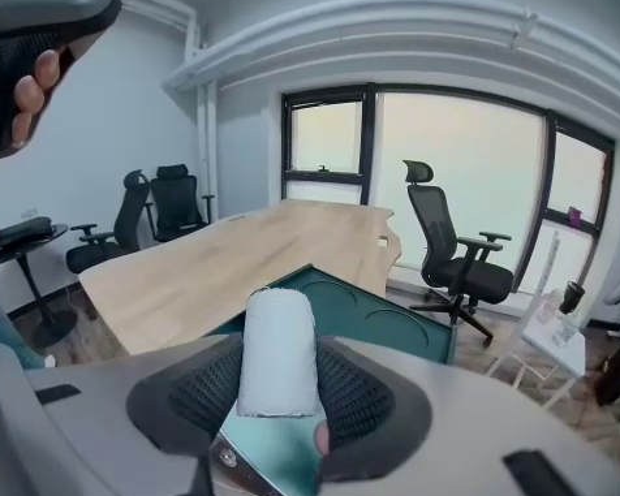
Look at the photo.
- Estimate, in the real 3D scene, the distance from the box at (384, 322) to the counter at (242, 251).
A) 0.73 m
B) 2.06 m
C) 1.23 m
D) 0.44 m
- D
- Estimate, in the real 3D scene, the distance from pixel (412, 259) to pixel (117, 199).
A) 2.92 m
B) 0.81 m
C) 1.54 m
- A
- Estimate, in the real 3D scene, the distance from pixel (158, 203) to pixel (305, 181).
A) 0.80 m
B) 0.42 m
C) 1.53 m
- C
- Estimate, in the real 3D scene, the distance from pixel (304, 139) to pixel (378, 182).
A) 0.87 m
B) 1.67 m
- A
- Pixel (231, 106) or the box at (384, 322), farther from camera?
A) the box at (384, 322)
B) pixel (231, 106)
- B
